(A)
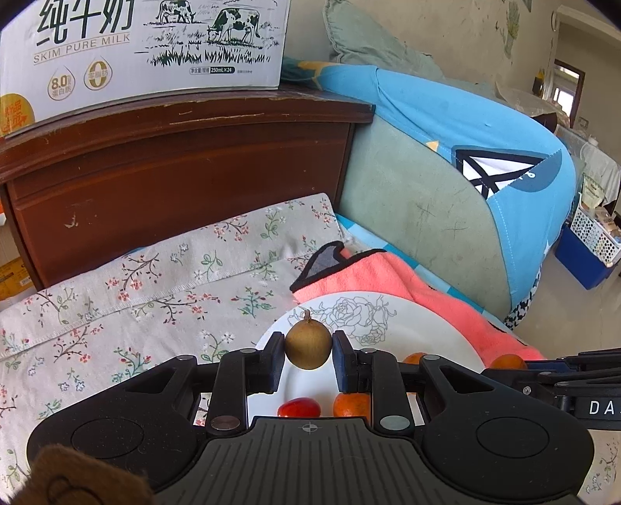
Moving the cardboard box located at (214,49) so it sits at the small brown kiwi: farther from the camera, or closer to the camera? closer
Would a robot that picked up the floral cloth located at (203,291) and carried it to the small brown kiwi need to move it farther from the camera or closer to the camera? closer
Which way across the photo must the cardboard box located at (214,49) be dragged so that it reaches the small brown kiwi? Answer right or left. right
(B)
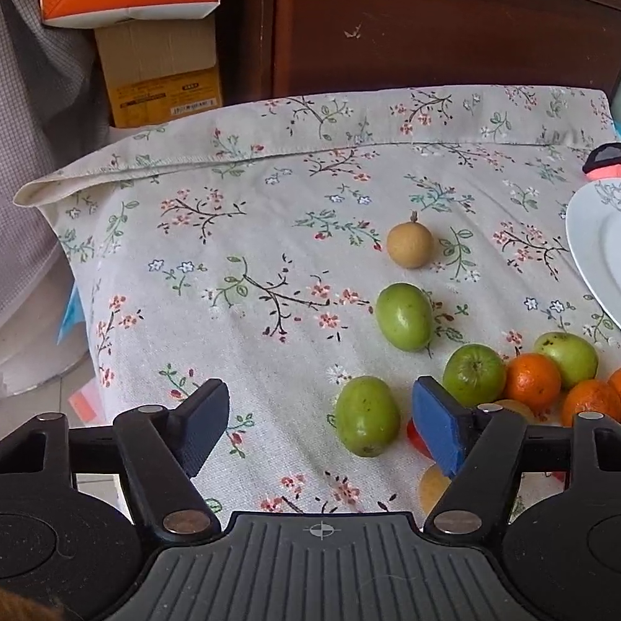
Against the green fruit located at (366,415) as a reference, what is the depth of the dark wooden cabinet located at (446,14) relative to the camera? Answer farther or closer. farther
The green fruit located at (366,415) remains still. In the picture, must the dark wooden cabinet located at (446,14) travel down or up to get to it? down
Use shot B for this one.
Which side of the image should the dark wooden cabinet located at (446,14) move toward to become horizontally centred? left
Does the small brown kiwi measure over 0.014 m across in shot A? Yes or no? yes
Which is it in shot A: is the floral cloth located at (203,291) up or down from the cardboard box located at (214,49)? down
